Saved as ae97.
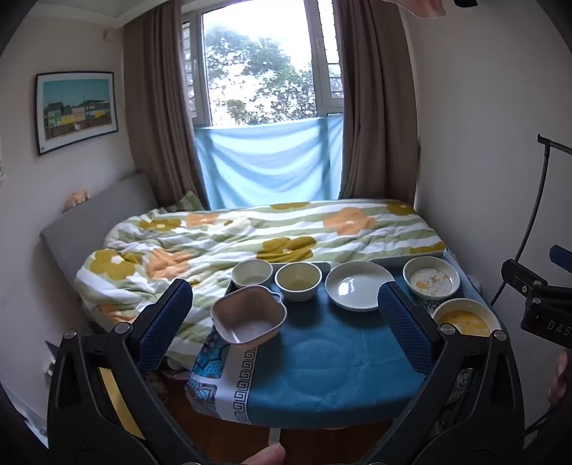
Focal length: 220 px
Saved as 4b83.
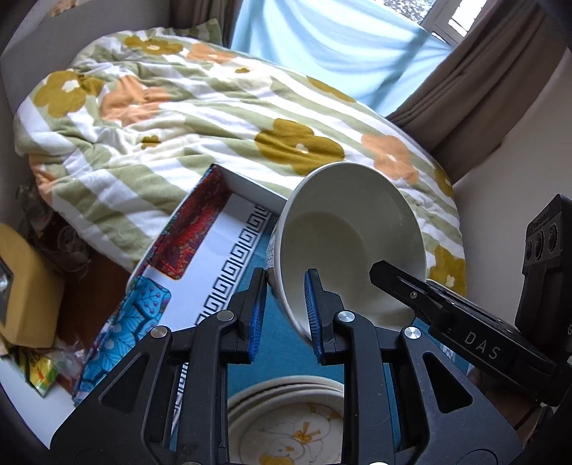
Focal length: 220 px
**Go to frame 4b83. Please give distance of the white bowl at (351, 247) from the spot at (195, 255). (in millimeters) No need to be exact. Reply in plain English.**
Around 180 mm.

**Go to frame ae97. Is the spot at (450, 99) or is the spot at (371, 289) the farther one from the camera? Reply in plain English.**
That would be the spot at (450, 99).

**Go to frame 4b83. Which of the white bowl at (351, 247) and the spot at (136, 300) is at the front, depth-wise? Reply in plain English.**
The white bowl at (351, 247), by the look of it.

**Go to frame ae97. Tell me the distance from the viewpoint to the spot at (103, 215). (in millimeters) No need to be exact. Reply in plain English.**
1058 mm or so.

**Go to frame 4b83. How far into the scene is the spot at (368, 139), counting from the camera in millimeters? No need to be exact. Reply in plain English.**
About 817 mm.

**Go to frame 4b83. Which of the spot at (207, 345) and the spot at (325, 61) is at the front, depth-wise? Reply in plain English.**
The spot at (207, 345) is in front.

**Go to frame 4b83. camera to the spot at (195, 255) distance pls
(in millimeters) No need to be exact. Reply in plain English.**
Estimated at 246 mm.

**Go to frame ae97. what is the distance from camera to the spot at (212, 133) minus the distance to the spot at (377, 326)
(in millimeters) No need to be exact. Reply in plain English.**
It's 1188 mm deeper.

